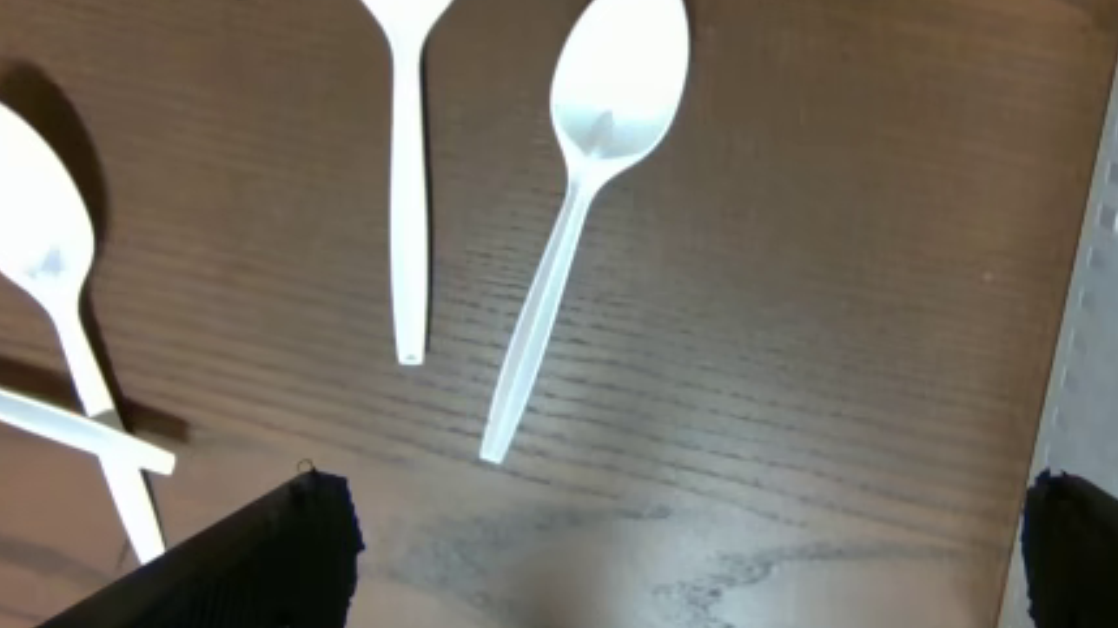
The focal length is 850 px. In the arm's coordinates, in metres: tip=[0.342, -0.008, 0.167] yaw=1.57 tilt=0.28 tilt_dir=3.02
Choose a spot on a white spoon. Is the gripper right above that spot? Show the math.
White spoon: at (24, 214)
Going straight down, the gripper lands at: (658, 225)
Gap right in the picture ≈ -0.194 m
Gap up in the picture ≈ 0.004 m
Picture right, in the arm's axes = (cos(yaw), sin(yaw)) = (cos(1.57), sin(1.57)) = (0.001, 1.000)
Picture up, in the arm's axes = (-sin(yaw), cos(yaw)) = (-1.000, 0.001)
Move = gap right × picture right + gap up × picture up = -0.194 × (0.001, 1.000) + 0.004 × (-1.000, 0.001) = (-0.004, -0.194) m
Target = tip + move = (0.342, -0.008) + (-0.004, -0.194) = (0.338, -0.202) m
Distance to move = √((-0.004)² + (-0.194)²) = 0.194 m
Lined up (within 0.02 m)? 0.194 ≥ 0.02, so no
